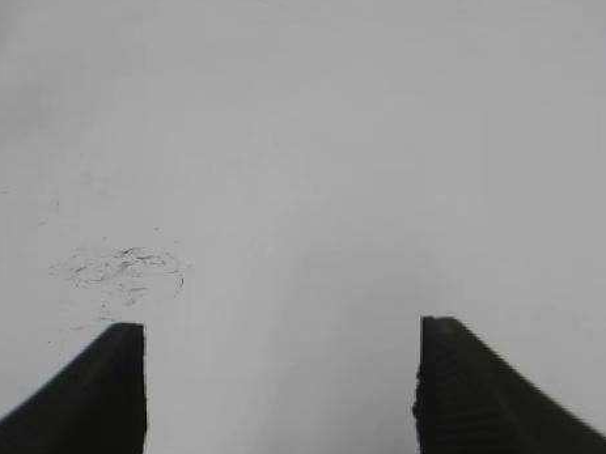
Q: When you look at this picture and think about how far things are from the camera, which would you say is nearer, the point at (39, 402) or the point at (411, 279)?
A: the point at (39, 402)
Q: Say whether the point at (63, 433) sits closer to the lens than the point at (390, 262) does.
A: yes
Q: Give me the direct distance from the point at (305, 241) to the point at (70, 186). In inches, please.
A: 6.4 inches
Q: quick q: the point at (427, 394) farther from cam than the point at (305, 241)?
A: no
